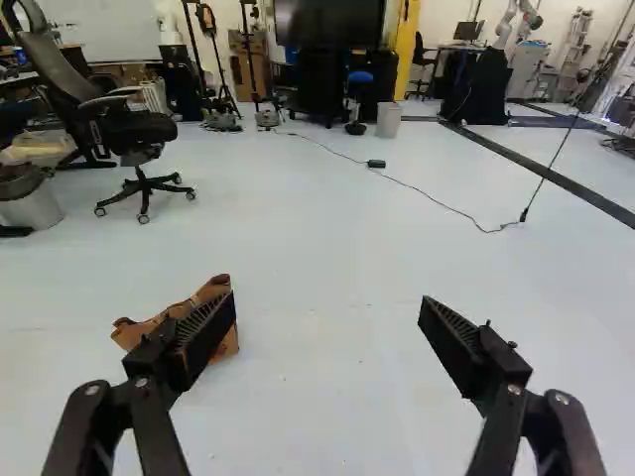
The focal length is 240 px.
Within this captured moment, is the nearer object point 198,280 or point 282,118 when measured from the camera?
point 198,280

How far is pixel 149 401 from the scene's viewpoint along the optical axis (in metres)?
0.094

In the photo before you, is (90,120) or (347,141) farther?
(347,141)

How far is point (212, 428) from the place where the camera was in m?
0.818

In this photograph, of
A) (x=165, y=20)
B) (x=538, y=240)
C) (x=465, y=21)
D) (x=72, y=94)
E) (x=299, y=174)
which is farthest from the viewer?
(x=465, y=21)

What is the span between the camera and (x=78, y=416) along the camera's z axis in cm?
8.5

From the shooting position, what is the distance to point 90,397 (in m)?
0.093

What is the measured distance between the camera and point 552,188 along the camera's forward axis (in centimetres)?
228.1

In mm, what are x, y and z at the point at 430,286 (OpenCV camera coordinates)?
(581, 212, 1332)

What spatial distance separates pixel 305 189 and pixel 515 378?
2.160 m

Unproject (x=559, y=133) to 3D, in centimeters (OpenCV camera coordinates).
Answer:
(378.1, -188.3, 372.7)

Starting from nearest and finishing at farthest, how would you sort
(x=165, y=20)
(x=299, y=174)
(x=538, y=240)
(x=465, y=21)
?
(x=538, y=240) → (x=299, y=174) → (x=165, y=20) → (x=465, y=21)

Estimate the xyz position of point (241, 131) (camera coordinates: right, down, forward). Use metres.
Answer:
(-1.290, -1.770, 3.542)

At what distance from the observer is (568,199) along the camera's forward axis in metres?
2.136

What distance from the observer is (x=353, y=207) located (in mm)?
1947

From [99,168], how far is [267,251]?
2.432 m

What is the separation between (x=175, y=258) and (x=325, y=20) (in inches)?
134.30

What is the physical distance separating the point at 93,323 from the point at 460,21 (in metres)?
6.530

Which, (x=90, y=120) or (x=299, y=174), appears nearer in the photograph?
(x=90, y=120)

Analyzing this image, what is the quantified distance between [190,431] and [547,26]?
26.015 ft

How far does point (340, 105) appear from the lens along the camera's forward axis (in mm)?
3637

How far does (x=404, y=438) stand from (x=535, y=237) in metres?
1.690

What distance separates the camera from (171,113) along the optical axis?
4094 millimetres
